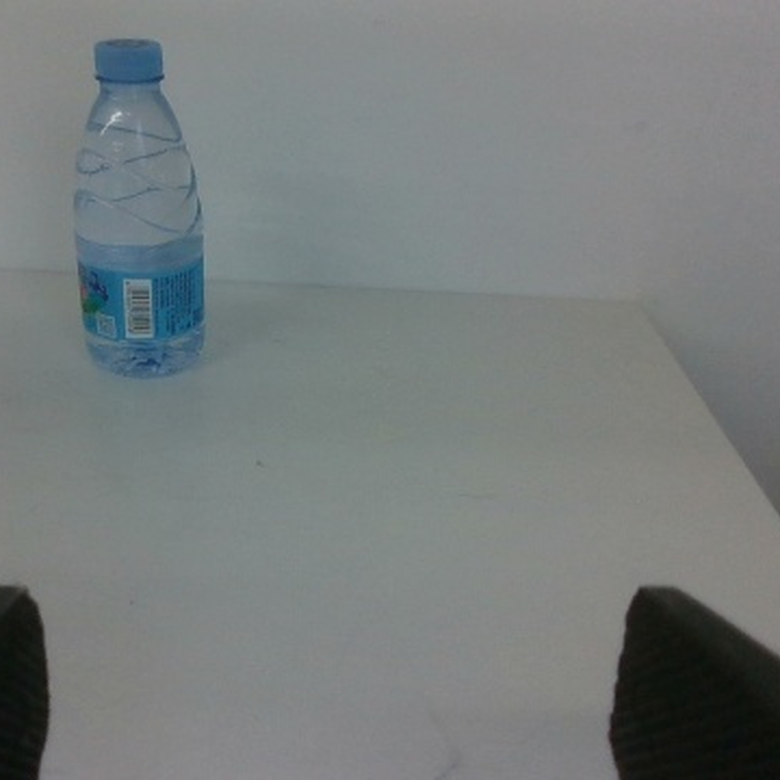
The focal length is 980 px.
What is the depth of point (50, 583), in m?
0.38
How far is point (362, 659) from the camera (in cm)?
34.2
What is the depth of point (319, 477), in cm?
44.9
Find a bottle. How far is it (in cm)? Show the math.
Location: (139, 219)
Endpoints: (73, 212), (199, 203)
Size in pixels = sqrt((199 - 73)^2 + (212 - 203)^2) = 126 px
Actual size ≈ 6.3 cm
Distance = focal length * actual size / size in pixels = 980 * 6.3 / 126 = 49.0 cm
